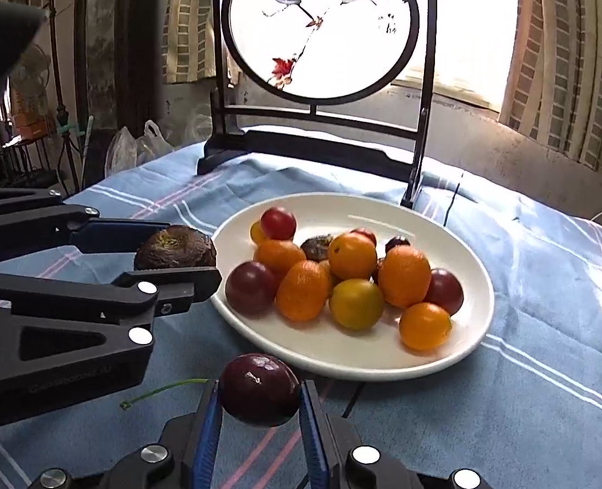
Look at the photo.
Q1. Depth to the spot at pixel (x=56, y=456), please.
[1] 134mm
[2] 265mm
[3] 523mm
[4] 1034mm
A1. 1

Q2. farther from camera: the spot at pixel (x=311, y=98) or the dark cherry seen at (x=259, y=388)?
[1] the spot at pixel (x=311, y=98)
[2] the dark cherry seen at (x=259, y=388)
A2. 1

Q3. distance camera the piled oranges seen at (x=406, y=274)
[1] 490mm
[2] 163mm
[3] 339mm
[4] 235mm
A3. 4

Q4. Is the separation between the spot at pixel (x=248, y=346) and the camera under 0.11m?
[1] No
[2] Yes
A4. 1

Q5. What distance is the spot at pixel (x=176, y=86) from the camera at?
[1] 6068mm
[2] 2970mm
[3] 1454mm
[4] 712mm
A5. 3

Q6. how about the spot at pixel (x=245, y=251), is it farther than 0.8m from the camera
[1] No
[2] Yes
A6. 1

